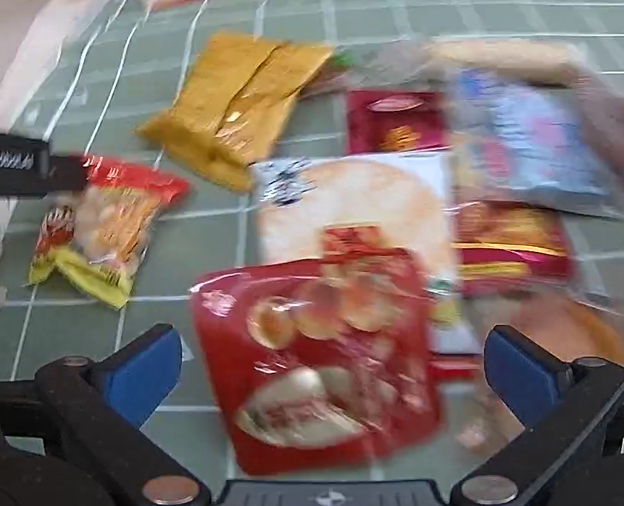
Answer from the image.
the red snack bag near (324, 353) distance from lens: 17.5 centimeters
depth to the surface at (393, 406): 17.4 centimeters
the surface at (164, 308) z distance from camera: 22.3 centimeters
distance from camera to the surface at (472, 21): 34.5 centimeters
the surface at (72, 133) distance to camera: 30.9 centimeters
